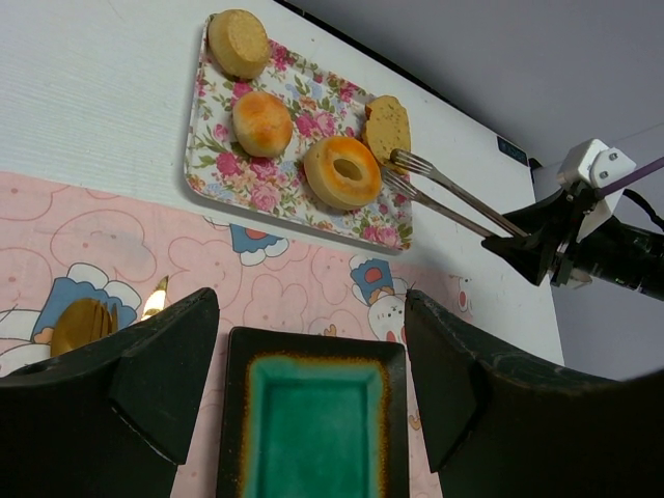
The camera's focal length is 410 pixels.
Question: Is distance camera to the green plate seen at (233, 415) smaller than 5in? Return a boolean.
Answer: False

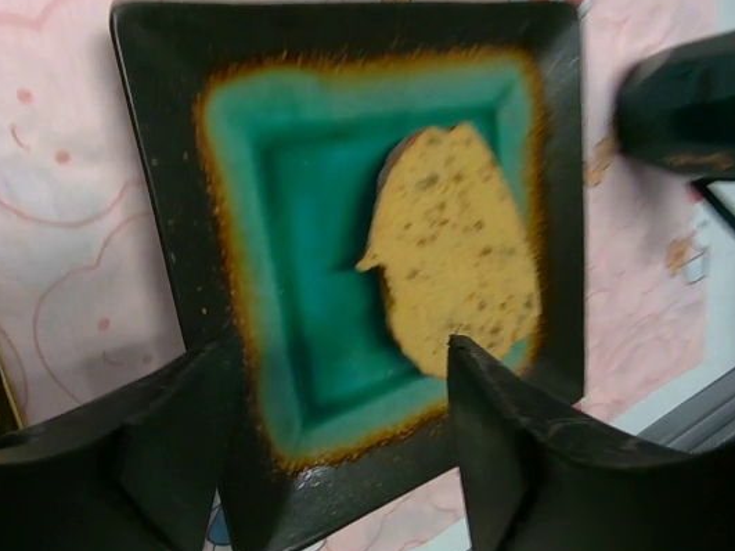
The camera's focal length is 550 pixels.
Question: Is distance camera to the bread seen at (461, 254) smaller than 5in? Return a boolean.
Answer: False

